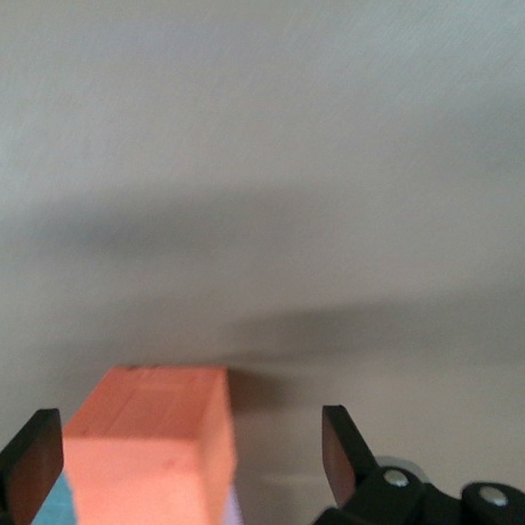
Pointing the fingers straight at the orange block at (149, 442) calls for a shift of 1.7 centimeters left and 1.4 centimeters down.
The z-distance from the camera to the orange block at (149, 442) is 17.0 centimeters.
